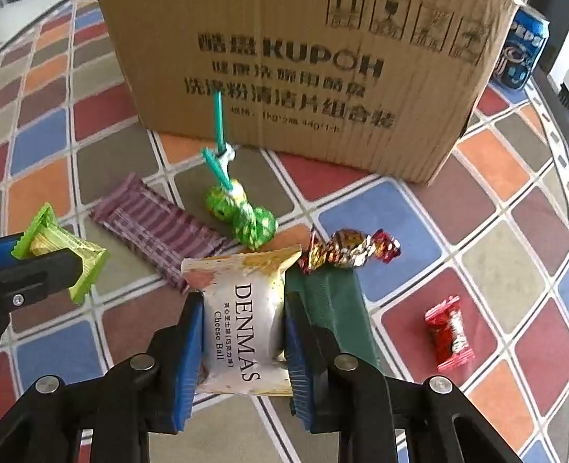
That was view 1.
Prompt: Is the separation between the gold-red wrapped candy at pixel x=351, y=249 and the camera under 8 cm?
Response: no

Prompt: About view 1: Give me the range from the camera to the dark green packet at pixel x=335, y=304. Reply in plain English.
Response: The camera sees the dark green packet at pixel x=335, y=304 at a depth of 16.9 cm.

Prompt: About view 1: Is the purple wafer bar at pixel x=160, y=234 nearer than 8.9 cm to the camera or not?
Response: no

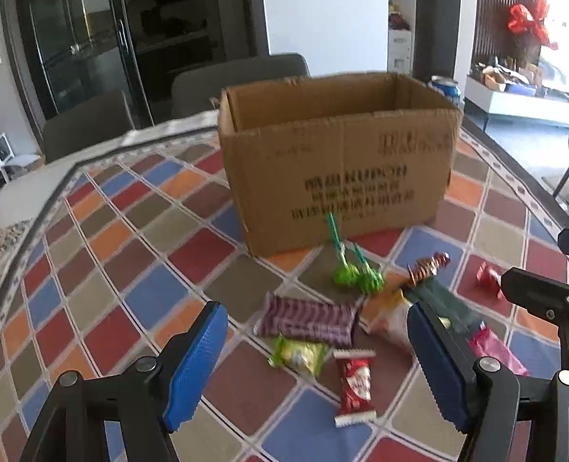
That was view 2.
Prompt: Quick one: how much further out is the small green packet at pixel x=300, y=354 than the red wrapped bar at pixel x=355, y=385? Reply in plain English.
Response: From the camera, the small green packet at pixel x=300, y=354 is more distant than the red wrapped bar at pixel x=355, y=385 by 3.2 cm.

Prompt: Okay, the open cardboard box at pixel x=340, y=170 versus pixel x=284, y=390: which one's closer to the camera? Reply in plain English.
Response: In the comparison between the open cardboard box at pixel x=340, y=170 and pixel x=284, y=390, the closer to the camera is pixel x=284, y=390.

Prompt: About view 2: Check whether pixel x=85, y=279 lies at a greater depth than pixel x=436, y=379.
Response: yes

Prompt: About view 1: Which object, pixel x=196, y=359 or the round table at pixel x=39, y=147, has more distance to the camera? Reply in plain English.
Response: Depth comparison of pixel x=196, y=359 and the round table at pixel x=39, y=147: the farther is the round table at pixel x=39, y=147.

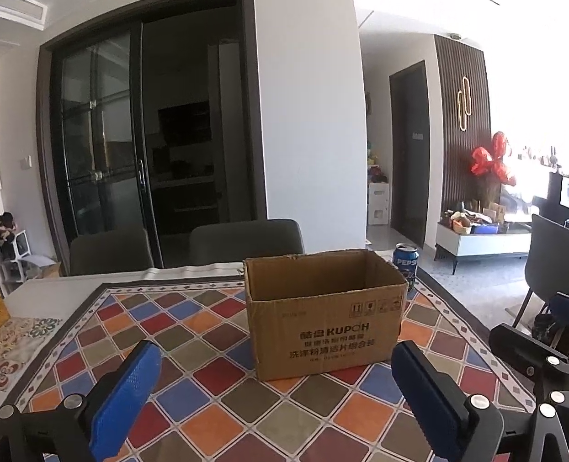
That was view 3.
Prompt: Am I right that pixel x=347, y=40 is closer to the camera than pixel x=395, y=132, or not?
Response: yes

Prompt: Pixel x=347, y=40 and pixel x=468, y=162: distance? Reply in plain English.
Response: The Euclidean distance from pixel x=347, y=40 to pixel x=468, y=162 measures 177.6 cm.

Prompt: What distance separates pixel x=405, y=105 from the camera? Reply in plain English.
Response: Seen from the camera, pixel x=405, y=105 lies at a depth of 311.5 cm.

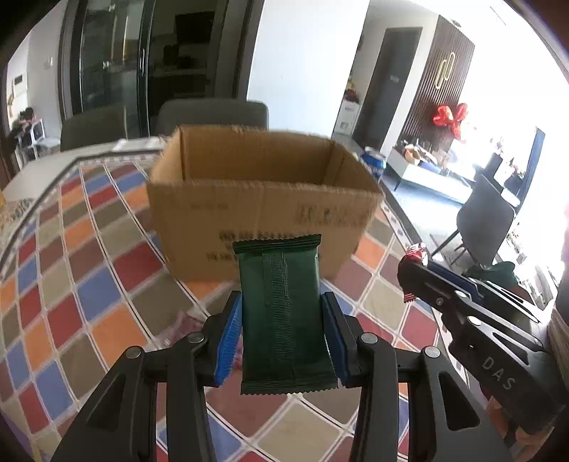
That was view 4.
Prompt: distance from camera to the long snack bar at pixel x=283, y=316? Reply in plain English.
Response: From where the picture was taken, the long snack bar at pixel x=283, y=316 is about 10.4 cm away.

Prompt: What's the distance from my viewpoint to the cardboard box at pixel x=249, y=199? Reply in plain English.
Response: The camera sees the cardboard box at pixel x=249, y=199 at a depth of 17.9 cm.

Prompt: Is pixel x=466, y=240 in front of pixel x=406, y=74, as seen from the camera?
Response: yes

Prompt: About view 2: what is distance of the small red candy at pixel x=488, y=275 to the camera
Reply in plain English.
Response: The scene depth at the small red candy at pixel x=488, y=275 is 24.8 cm.

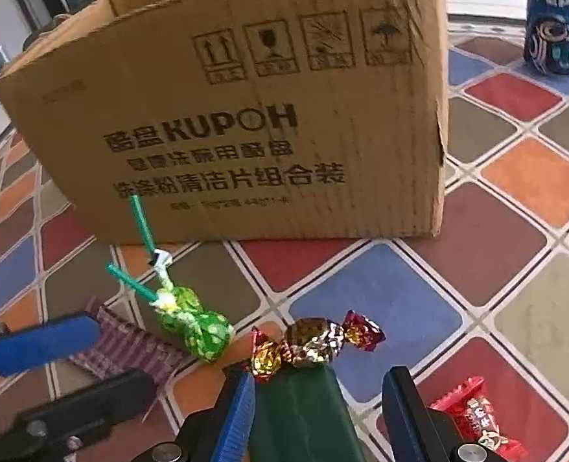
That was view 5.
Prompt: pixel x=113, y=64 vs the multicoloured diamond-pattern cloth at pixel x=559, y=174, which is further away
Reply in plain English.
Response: Given pixel x=113, y=64 and the multicoloured diamond-pattern cloth at pixel x=559, y=174, the farther one from the lens is the multicoloured diamond-pattern cloth at pixel x=559, y=174.

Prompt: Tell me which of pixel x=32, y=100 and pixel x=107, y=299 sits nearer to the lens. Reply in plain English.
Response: Of pixel x=32, y=100 and pixel x=107, y=299, the camera is closer to pixel x=32, y=100.

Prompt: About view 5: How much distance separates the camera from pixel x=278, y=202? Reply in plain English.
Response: Relative to the camera, pixel x=278, y=202 sits at a depth of 20.7 cm.

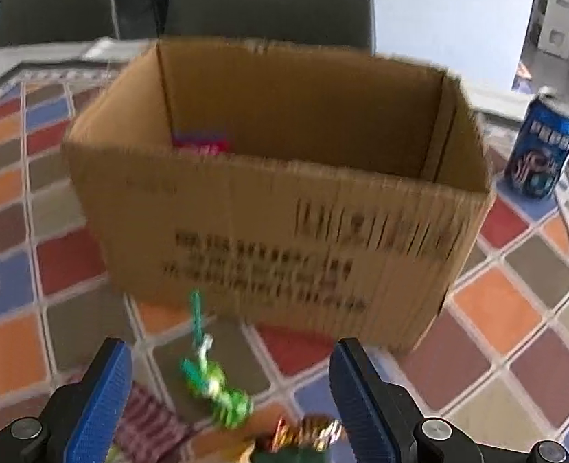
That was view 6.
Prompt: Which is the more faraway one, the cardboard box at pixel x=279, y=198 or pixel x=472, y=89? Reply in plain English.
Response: Checking the cardboard box at pixel x=279, y=198 against pixel x=472, y=89, the farther from the camera turns out to be pixel x=472, y=89.

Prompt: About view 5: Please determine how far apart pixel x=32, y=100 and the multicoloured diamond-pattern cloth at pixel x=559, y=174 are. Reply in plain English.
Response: As the crow flies, pixel x=32, y=100 to the multicoloured diamond-pattern cloth at pixel x=559, y=174 is 31.9 cm.

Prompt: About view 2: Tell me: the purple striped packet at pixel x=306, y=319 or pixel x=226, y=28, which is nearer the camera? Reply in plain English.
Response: Looking at the purple striped packet at pixel x=306, y=319 and pixel x=226, y=28, what sits nearer the lens is the purple striped packet at pixel x=306, y=319.

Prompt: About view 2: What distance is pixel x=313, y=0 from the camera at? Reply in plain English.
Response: Looking through the camera, pixel x=313, y=0 is about 104.8 cm away.

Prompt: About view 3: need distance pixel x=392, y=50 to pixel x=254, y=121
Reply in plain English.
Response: Pixel x=392, y=50 and pixel x=254, y=121 are 260.2 cm apart.

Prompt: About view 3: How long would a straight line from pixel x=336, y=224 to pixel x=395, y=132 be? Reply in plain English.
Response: Measured in 3D, the distance from pixel x=336, y=224 to pixel x=395, y=132 is 239.4 cm.

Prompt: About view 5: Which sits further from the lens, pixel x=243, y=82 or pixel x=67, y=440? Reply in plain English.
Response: Comparing how far pixel x=67, y=440 and pixel x=243, y=82 are from the camera, the farther is pixel x=243, y=82.

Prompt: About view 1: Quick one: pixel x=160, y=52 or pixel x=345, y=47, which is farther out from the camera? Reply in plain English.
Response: Given pixel x=345, y=47 and pixel x=160, y=52, the farther one from the lens is pixel x=160, y=52.

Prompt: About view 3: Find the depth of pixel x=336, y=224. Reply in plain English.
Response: Looking through the camera, pixel x=336, y=224 is about 165.1 cm away.

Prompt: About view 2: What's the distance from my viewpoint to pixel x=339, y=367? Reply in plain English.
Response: The camera sees pixel x=339, y=367 at a depth of 22.2 cm.

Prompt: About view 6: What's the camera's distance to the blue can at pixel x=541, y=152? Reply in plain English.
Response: The camera sees the blue can at pixel x=541, y=152 at a depth of 36.2 cm.

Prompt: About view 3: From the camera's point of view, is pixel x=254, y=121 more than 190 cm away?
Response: no

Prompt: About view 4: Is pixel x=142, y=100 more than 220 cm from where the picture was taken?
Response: no

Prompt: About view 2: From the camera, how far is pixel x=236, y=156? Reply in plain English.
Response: The scene depth at pixel x=236, y=156 is 23.5 cm.

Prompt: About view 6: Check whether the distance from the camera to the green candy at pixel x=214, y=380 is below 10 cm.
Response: no

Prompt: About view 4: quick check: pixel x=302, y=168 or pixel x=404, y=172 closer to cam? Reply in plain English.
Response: In the depth comparison of pixel x=302, y=168 and pixel x=404, y=172, the closer one is pixel x=302, y=168.

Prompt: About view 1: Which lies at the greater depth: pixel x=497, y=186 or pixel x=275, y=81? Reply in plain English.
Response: Of the pair pixel x=497, y=186 and pixel x=275, y=81, the one farther out is pixel x=497, y=186.

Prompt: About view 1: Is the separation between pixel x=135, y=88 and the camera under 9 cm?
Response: no

